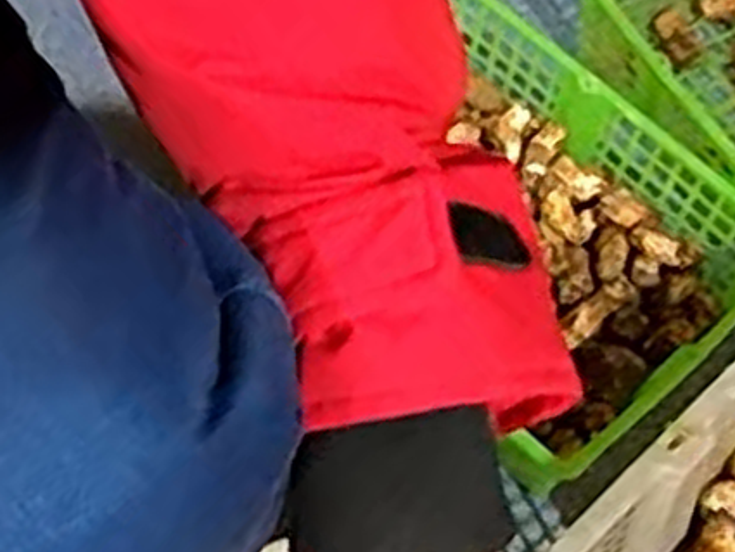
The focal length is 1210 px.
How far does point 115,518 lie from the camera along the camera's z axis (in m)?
0.271

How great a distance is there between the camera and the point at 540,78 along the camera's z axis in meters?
0.820

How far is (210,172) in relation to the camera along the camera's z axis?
368mm

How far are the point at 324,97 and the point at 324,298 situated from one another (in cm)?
5.7

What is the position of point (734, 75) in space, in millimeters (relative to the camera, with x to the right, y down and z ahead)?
(271, -149, 897)

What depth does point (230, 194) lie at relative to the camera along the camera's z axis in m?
0.366

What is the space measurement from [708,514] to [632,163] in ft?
0.764

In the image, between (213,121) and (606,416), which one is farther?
(606,416)

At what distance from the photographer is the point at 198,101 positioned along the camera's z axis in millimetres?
350

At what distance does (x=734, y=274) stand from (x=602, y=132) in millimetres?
126

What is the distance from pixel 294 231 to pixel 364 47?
2.32 inches

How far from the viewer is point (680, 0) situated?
0.926 meters

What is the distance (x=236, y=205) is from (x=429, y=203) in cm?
6.6

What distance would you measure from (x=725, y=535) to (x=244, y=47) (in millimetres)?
463

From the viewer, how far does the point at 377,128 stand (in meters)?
0.345

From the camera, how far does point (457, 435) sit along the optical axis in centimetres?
37.8

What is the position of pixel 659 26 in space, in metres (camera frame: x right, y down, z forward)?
(0.221, -0.189, 0.917)

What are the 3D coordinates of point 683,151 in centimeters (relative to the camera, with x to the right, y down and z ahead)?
(19.7, -7.8, 75.5)

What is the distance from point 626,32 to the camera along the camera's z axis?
82.1cm
